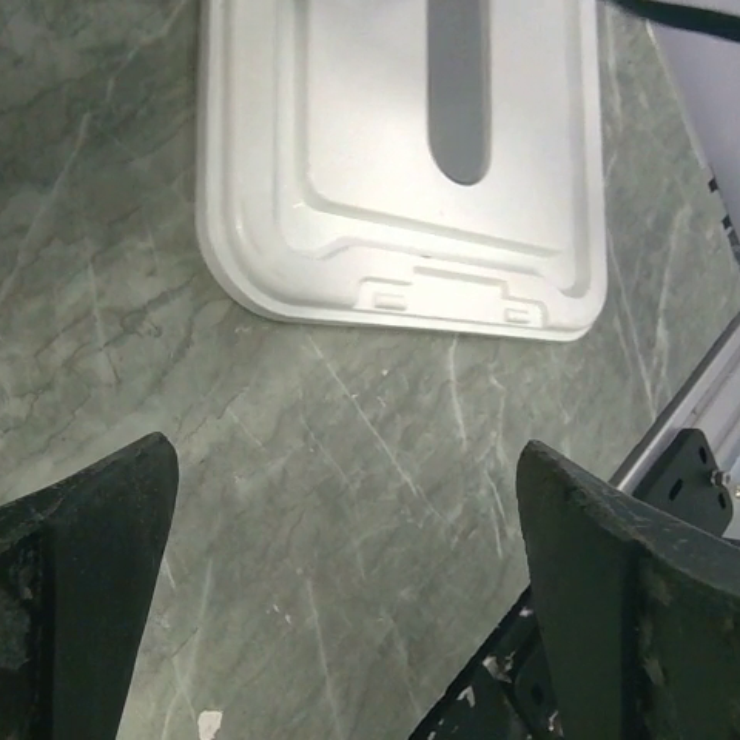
(1) How much does the wrist need to advance for the fingertips to be even with the white lid at (347, 84), in inches? Leave out the unit.
Solution: 6.7
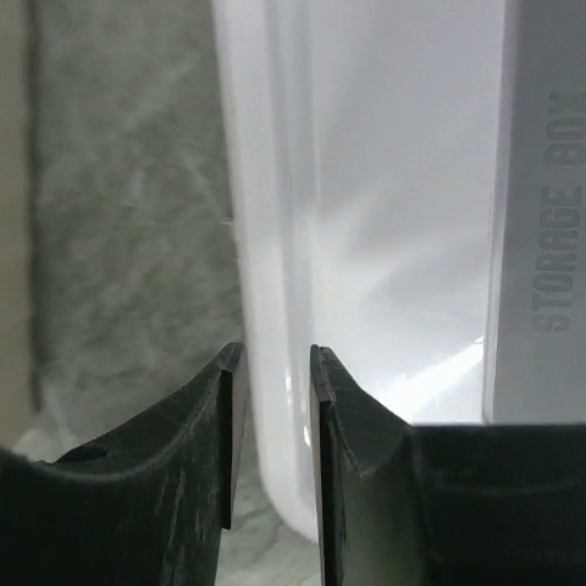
(2) How much does the wrist need to advance for the fingertips to be even with the grey strip at (575, 37), in inches? Leave out the unit.
Solution: 2.7
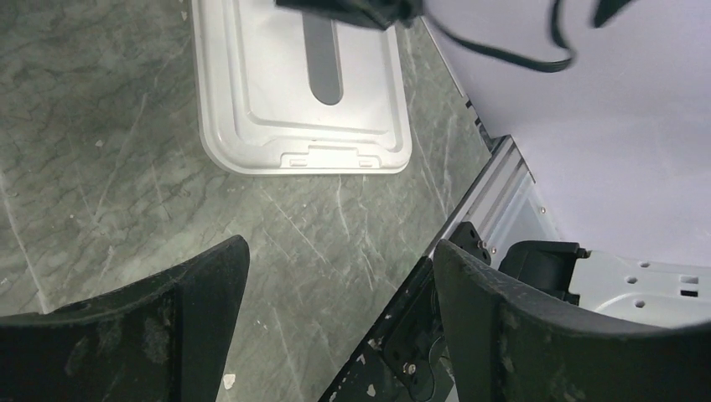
(3) How much does the wrist need to advance for the fingertips to be even with the grey strip at (319, 27), in inches? Leave out the unit.
Solution: 10.0
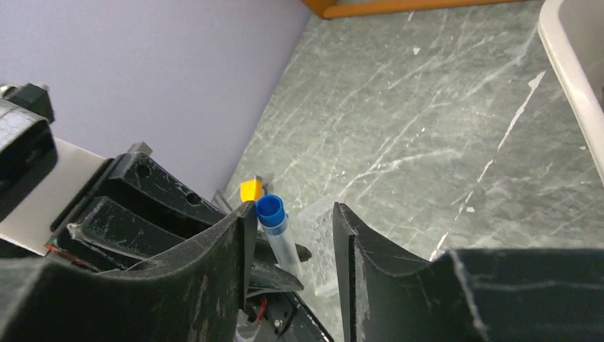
(4) How much does the wrist need to advance for the fingertips to be even with the beige bin at (571, 18), in inches? Leave out the unit.
Solution: 6.0
